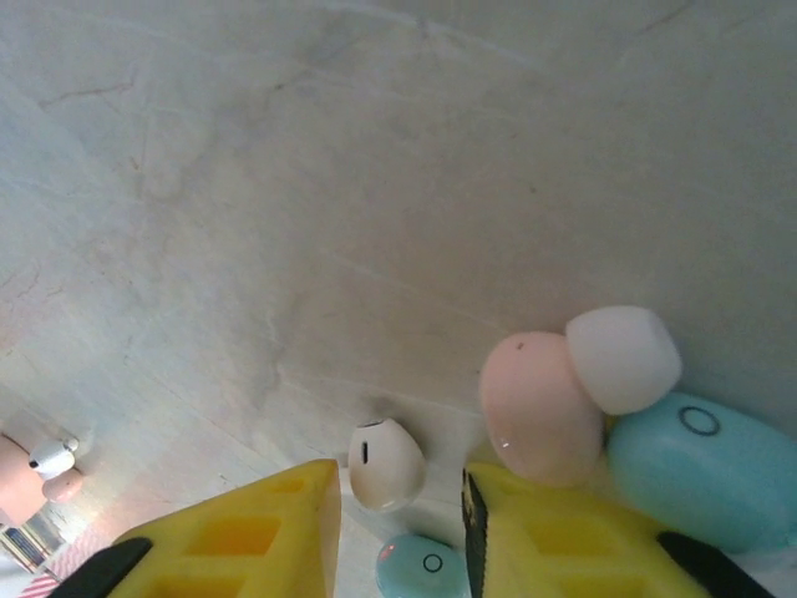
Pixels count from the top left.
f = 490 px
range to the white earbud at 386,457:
8.6 cm
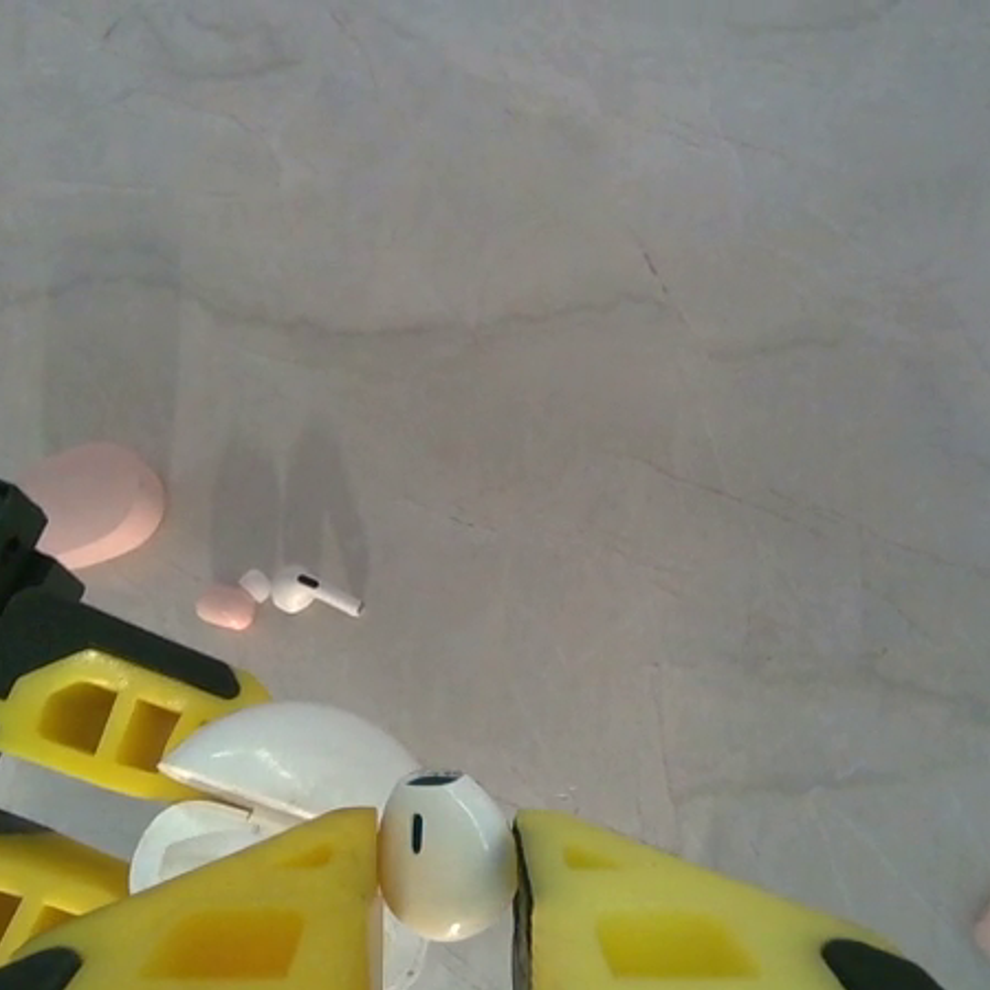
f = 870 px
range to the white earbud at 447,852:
8.0 cm
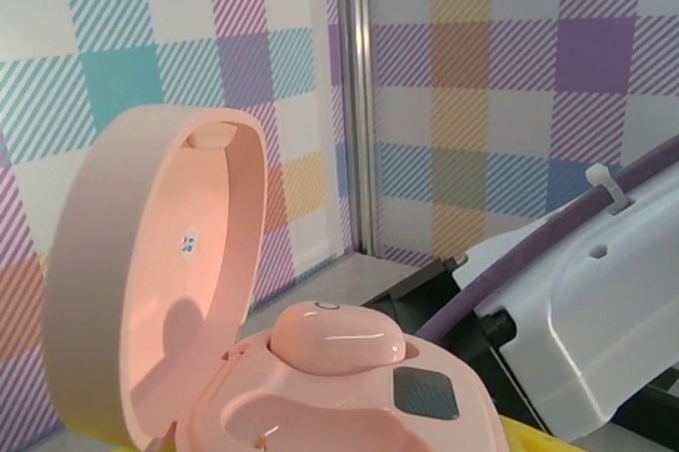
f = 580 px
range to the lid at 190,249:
9.3 cm
